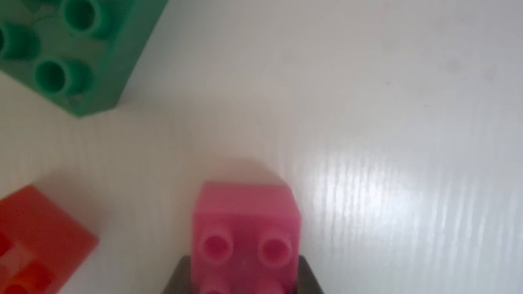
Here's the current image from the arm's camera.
fingers -> the pink block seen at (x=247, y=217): lateral, vertical, depth, in centimeters? Answer in JSON. Positive means right and down and forward.

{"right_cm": 0.1, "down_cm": -3.3, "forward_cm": -0.9}

